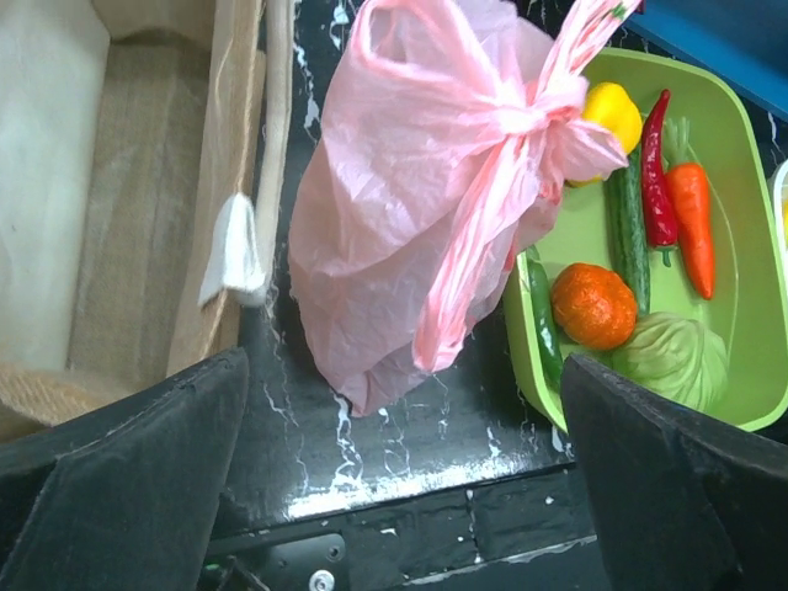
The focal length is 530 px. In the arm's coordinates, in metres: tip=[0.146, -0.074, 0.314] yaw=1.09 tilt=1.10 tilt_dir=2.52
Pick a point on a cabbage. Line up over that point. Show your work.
Cabbage: pixel (671, 357)
Going straight down, the gripper lands at: (304, 395)
Gap right in the image ≈ 0.293 m
Gap up in the image ≈ 0.032 m
Image right, in the arm's axes = (cos(yaw), sin(yaw)) = (cos(1.09), sin(1.09)) = (0.462, 0.887)
Image up, in the arm's axes = (-sin(yaw), cos(yaw)) = (-0.887, 0.462)
Move = gap right × image right + gap up × image up = 0.293 × (0.462, 0.887) + 0.032 × (-0.887, 0.462) = (0.107, 0.275) m
Goal = tip + move = (0.146, -0.074) + (0.107, 0.275) = (0.253, 0.201) m
Distance to move = √(0.107² + 0.275²) = 0.295 m
Lined up to begin with (within 0.02 m)? 0.295 ≥ 0.02, so no
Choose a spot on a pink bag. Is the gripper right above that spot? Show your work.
Pink bag: pixel (457, 138)
Going straight down, the gripper lands at: (304, 395)
Gap right in the image ≈ 0.042 m
Gap up in the image ≈ 0.110 m
Image right, in the arm's axes = (cos(yaw), sin(yaw)) = (cos(1.09), sin(1.09)) = (0.462, 0.887)
Image up, in the arm's axes = (-sin(yaw), cos(yaw)) = (-0.887, 0.462)
Move = gap right × image right + gap up × image up = 0.042 × (0.462, 0.887) + 0.110 × (-0.887, 0.462) = (-0.078, 0.088) m
Goal = tip + move = (0.146, -0.074) + (-0.078, 0.088) = (0.068, 0.014) m
Distance to move = √((-0.078)² + 0.088²) = 0.118 m
Lined up (within 0.02 m)? 0.118 ≥ 0.02, so no
